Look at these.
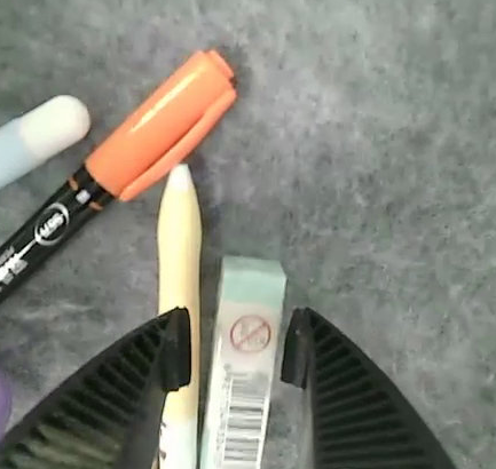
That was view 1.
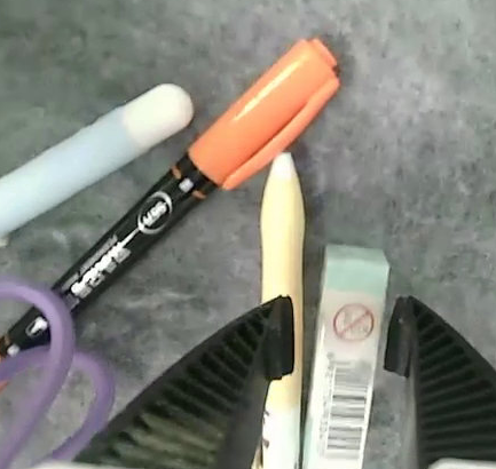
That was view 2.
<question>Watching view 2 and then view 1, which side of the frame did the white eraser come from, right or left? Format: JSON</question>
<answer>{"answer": "right"}</answer>
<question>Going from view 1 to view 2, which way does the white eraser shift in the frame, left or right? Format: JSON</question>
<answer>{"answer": "right"}</answer>
